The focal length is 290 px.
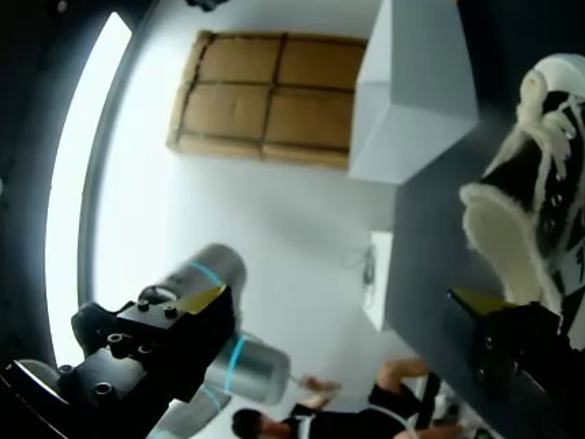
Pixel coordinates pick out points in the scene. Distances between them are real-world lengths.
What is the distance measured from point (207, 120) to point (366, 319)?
1429 mm

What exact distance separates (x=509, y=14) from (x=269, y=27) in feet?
5.839

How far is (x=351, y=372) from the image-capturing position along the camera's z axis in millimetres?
1526

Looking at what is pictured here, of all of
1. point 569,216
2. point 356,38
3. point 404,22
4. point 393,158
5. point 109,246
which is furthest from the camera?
point 109,246

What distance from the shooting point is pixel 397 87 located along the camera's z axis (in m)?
0.339

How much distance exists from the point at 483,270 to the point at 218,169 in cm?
151.5

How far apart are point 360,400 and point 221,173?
5.232ft

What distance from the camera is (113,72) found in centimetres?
149.9

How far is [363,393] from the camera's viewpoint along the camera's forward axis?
1.516m

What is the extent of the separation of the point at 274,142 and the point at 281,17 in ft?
3.150

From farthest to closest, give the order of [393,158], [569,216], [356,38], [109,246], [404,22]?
[109,246]
[356,38]
[393,158]
[404,22]
[569,216]

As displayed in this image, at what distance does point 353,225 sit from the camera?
154.8 cm

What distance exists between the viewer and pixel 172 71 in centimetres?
168.2

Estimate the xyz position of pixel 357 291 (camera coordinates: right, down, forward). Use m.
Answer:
(0.350, 0.400, 1.543)

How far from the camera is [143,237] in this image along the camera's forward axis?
1649 mm

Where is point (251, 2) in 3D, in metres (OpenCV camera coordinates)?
(-0.368, -1.537, 1.649)

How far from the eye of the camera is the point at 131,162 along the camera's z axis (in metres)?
1.679

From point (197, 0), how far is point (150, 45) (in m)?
0.753

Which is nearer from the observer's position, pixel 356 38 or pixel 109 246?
pixel 356 38

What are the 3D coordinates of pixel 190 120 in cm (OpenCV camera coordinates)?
(-61.2, -55.2, 154.5)

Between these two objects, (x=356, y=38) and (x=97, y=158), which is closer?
(x=356, y=38)

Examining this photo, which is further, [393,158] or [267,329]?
[267,329]

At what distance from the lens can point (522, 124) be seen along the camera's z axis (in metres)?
0.146
